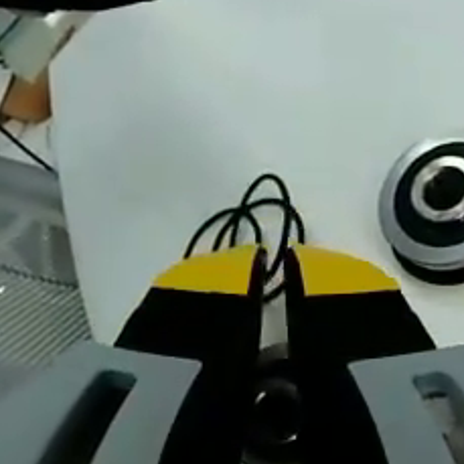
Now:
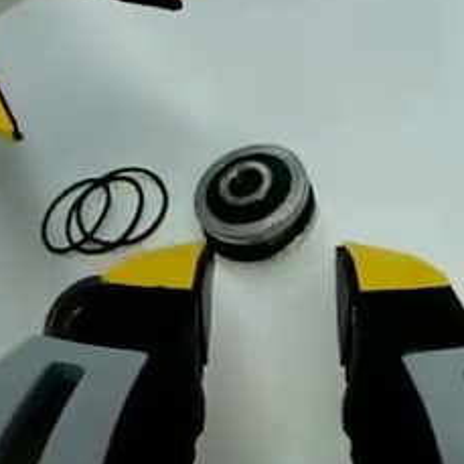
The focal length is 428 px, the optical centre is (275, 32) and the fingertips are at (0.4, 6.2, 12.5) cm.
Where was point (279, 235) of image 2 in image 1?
out of view
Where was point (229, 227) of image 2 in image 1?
[433, 251]
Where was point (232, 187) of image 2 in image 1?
[428, 197]
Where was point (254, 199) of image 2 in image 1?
[462, 211]
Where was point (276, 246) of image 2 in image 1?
out of view
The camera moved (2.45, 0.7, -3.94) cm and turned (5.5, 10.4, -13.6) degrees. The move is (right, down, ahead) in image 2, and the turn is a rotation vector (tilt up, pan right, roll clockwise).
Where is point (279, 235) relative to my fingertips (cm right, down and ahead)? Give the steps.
In image 1: out of view, so can't triangulate
Estimated depth ≈ 13.2 cm
Right of the camera ≈ 0.1 cm
Down from the camera ≈ 6.8 cm
From the fingertips = (right, down, depth) − fingertips = (0.1, 6.8, 13.2) − (0.4, 6.2, 12.5) = (-0.3, 0.6, 0.7) cm
Is that point where the fingertips would close? maybe
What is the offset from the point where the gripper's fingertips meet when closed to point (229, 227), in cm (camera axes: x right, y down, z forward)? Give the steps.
In image 1: (433, 251)
Lens distortion: too large to triangulate
Estimated depth ≈ 13.2 cm
Right of the camera ≈ -1.5 cm
Down from the camera ≈ 6.5 cm
From the fingertips = (right, down, depth) − fingertips = (-1.5, 6.5, 13.2) − (0.4, 6.2, 12.5) = (-1.9, 0.3, 0.7) cm
Is that point where the fingertips would close? maybe
